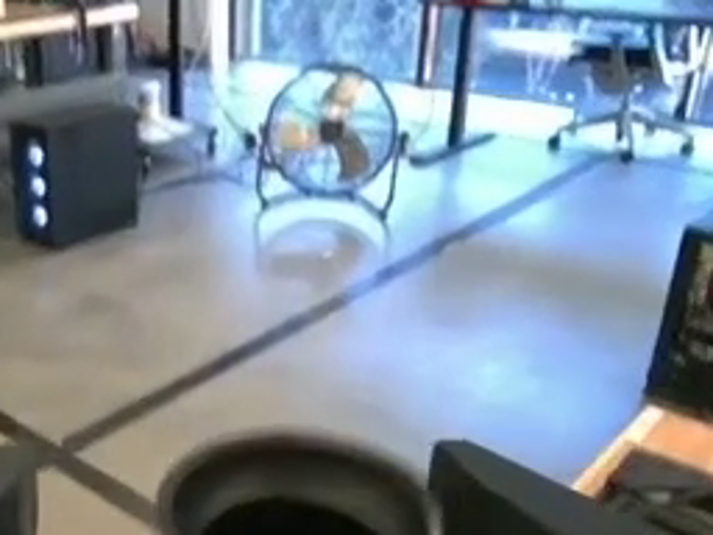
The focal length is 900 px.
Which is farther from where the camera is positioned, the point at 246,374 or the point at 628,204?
the point at 628,204

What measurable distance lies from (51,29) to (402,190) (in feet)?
6.136

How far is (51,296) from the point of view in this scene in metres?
3.291

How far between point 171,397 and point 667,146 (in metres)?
3.532

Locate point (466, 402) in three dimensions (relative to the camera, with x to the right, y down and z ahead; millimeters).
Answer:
(309, 401, 2766)

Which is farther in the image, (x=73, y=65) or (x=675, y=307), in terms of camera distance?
(x=73, y=65)

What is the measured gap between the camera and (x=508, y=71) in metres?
5.563

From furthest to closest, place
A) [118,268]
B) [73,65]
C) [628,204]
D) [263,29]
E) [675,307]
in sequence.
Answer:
[263,29], [628,204], [73,65], [118,268], [675,307]

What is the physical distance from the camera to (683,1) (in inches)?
186.59

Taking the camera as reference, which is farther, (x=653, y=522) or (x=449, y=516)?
(x=653, y=522)

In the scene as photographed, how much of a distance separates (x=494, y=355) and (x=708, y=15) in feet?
7.233

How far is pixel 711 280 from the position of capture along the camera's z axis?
2645 mm

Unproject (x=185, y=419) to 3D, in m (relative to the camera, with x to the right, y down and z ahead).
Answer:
(-0.494, 0.438, 2.554)

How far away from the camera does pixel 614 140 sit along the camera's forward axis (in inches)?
212.09

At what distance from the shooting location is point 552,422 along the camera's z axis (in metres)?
2.698

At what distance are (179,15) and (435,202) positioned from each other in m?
2.074

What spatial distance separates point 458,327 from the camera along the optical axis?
10.728 feet

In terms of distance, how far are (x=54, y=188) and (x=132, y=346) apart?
43.10 inches

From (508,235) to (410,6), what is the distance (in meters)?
2.026

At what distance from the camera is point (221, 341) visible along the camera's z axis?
3037 mm

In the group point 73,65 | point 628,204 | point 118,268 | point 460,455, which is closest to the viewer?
point 460,455

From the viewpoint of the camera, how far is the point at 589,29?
5.246 metres

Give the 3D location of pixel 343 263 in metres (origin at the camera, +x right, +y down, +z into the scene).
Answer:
(-0.066, -0.014, 3.756)
